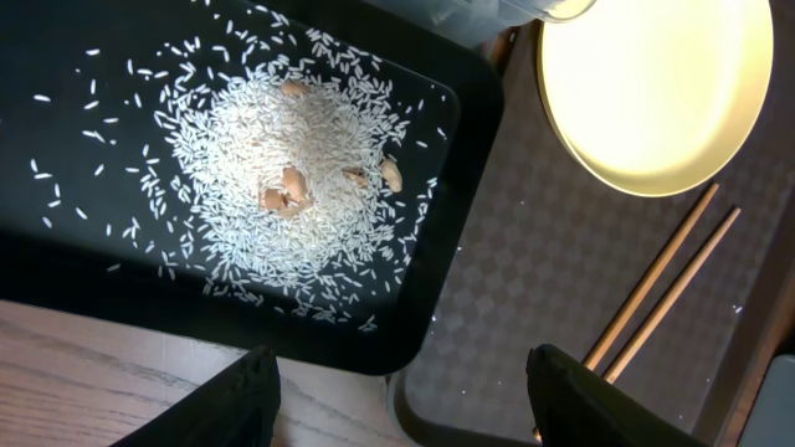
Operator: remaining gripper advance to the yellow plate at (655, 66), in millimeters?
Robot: approximately 235 millimeters
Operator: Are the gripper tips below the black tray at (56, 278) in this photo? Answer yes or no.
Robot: yes
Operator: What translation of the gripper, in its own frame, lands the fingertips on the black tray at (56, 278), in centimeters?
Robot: left by 17.8 centimeters, down by 4.4 centimeters, forward by 10.2 centimeters
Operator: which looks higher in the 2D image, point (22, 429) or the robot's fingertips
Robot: the robot's fingertips
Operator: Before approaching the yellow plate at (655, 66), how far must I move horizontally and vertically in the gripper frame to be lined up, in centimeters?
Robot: right by 18.2 centimeters, up by 4.8 centimeters
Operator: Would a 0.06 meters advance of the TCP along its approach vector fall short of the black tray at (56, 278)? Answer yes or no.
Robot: yes
